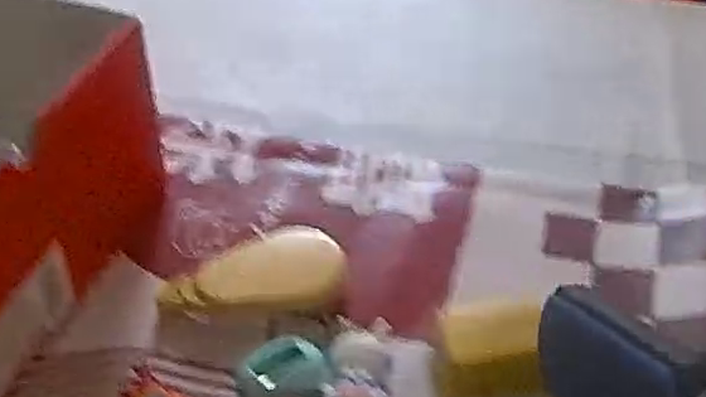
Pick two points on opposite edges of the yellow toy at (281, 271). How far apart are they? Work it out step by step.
Real size ~ 8.3 cm
Endpoints: (170, 280), (346, 266)
Size in pixels = sqrt((346 - 170)**2 + (280 - 266)**2) = 177 px
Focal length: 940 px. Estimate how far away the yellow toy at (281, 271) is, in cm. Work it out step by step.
Distance = focal length * real size / size in pixels = 940 * 8.3 / 177 = 44.1 cm
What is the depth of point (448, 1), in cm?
65.4
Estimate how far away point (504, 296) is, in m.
0.430
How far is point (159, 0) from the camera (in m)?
0.689
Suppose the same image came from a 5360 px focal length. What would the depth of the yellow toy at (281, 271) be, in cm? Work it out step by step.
Distance = focal length * real size / size in pixels = 5360 * 8.3 / 177 = 251.3 cm
